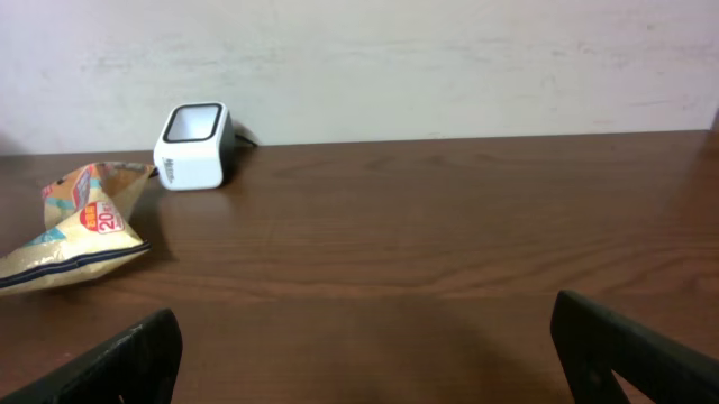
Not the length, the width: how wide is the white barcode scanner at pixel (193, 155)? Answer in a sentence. The span of the white barcode scanner at pixel (193, 155) from edge to edge is 103 millimetres.
